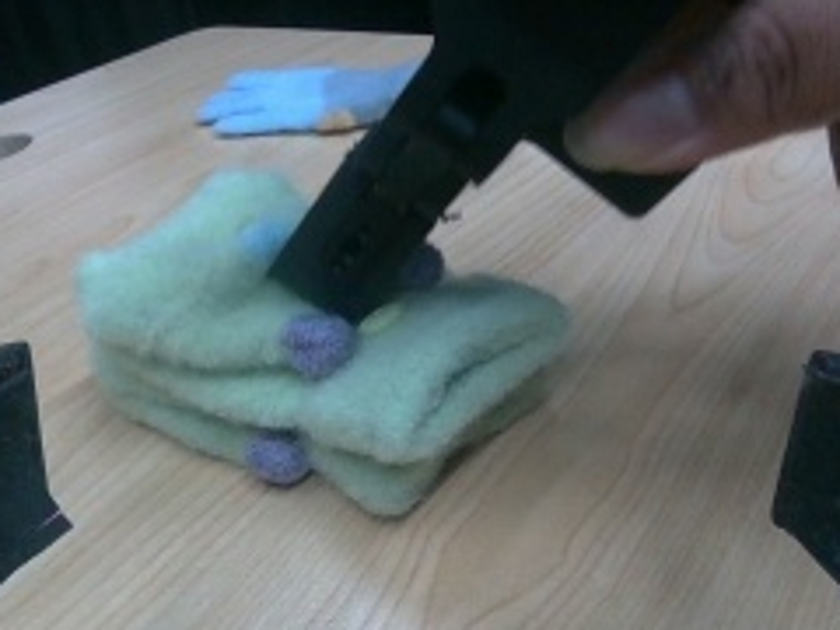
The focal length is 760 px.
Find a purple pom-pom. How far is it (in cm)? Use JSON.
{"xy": [316, 334], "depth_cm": 16.7}
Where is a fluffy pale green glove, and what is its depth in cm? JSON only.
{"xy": [285, 393], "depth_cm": 17.3}
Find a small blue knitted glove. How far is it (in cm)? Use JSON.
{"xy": [320, 99], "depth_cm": 39.5}
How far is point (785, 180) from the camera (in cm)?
27.5
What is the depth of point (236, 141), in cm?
38.9
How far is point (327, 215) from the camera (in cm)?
16.0
